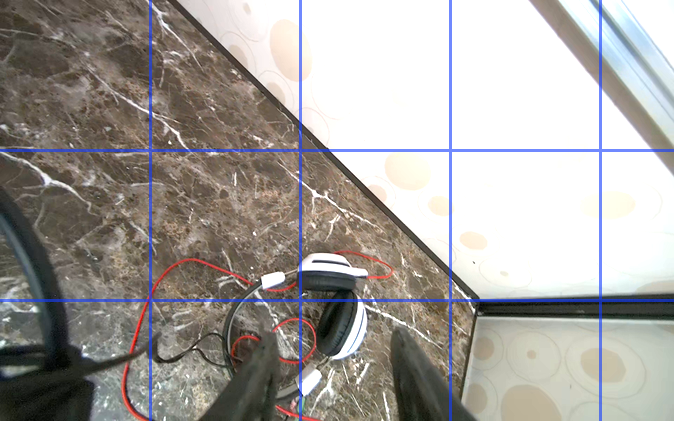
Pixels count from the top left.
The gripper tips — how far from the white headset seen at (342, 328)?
From the end effector fingertips to the white headset seen at (342, 328) it is 274 millimeters.
